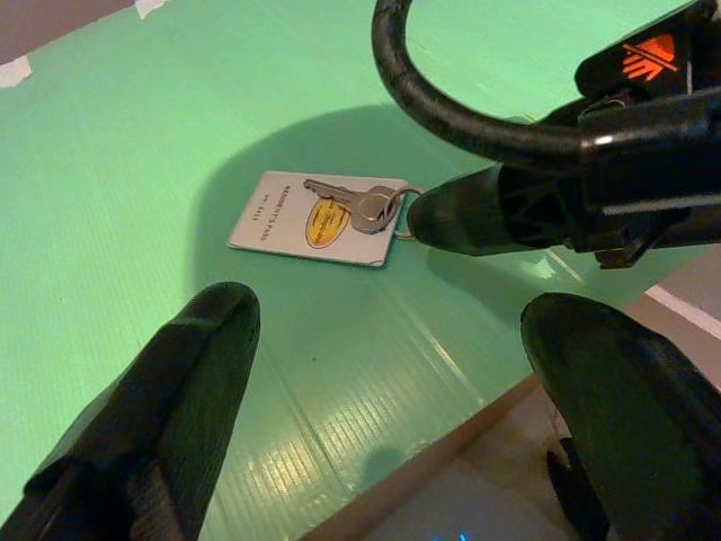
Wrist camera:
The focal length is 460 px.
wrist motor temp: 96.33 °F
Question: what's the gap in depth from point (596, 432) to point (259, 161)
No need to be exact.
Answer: Point (259, 161) sits deeper in the scene than point (596, 432), by 7 inches.

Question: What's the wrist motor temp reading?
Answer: 96.33 °F

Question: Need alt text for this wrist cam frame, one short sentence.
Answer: Dark robot gripper fingers over a green surface with a key and a white pass card on it.

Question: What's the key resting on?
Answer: The key is lying on top of the white card.

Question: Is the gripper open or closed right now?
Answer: The gripper is open, with its fingers spread apart.

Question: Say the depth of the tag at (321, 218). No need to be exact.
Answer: The z-distance from the camera to the tag at (321, 218) is 9 inches.

